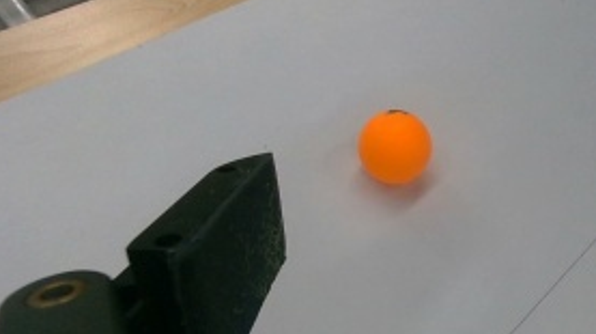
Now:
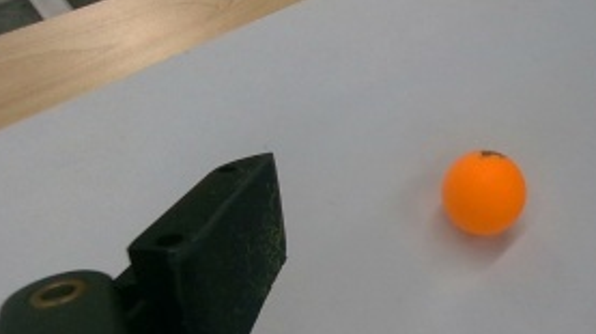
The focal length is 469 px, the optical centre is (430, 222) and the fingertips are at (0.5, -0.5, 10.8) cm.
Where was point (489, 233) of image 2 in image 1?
[402, 182]
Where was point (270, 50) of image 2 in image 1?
[215, 41]
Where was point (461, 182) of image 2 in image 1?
[375, 138]
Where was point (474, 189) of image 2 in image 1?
[387, 143]
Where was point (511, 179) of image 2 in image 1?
[417, 133]
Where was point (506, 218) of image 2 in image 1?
[416, 167]
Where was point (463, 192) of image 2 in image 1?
[377, 147]
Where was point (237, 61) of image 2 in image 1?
[185, 51]
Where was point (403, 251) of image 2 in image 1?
[328, 202]
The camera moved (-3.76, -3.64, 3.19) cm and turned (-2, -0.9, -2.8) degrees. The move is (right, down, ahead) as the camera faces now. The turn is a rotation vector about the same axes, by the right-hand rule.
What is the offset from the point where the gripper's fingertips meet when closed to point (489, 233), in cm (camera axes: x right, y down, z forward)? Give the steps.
In image 1: (402, 182)
Lens distortion: small
With the camera's turn undone = (402, 182) rotated by (2, 0.9, 2.8) degrees = (412, 164)
Disparity in x = 412 - 489 = -77 px
Pixels from centre = 412 - 430 = -18 px
Depth = (focal length * move right - pixels from centre * move ahead) / disparity = (469 * (-3.76) - (-18) * 3.19) / (-77) = (-1763.44 - (-57.42)) / (-77) = -1706.02 / (-77) = 22.2 cm
Right of the camera = (x - centre x) * depth / focal length = (489 - 430) * 22.2 / 469 = 2.8 cm
Down from the camera = (y - centre y) * depth / focal length = (233 - 222) * 22.2 / 469 = 0.5 cm
Offset = (right, down, depth) - fingertips = (2.8, 0.5, 22.2) - (0.5, -0.5, 10.8) = (2.3, 1.0, 11.4) cm
Between the fingers? no
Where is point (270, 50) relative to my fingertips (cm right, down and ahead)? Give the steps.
In image 1: (215, 41)
Lens distortion: small
With the camera's turn undone = (215, 41) rotated by (2, 0.9, 2.8) degrees = (230, 13)
Disparity in x = 230 - 270 = -40 px
Pixels from centre = 230 - 430 = -200 px
Depth = (focal length * move right - pixels from centre * move ahead) / disparity = (469 * (-3.76) - (-200) * 3.19) / (-40) = (-1763.44 - (-638)) / (-40) = -1125.44 / (-40) = 28.1 cm
Right of the camera = (x - centre x) * depth / focal length = (270 - 430) * 28.1 / 469 = -9.6 cm
Down from the camera = (y - centre y) * depth / focal length = (50 - 222) * 28.1 / 469 = -10.3 cm
Offset = (right, down, depth) - fingertips = (-9.6, -10.3, 28.1) - (0.5, -0.5, 10.8) = (-10.1, -9.8, 17.3) cm
Between the fingers? no
